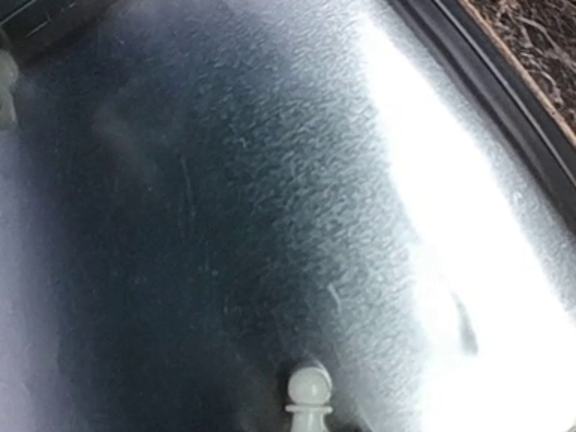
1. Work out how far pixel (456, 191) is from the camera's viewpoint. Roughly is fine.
Looks like 10 centimetres.
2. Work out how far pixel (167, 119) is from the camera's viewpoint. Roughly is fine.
Looks like 11 centimetres.
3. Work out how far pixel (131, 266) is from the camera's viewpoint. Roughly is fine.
Looks like 10 centimetres.
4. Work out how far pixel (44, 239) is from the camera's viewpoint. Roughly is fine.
Looks like 11 centimetres.
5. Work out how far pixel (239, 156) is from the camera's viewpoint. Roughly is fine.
Looks like 11 centimetres.
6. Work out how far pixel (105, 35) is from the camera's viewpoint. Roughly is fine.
Looks like 11 centimetres.
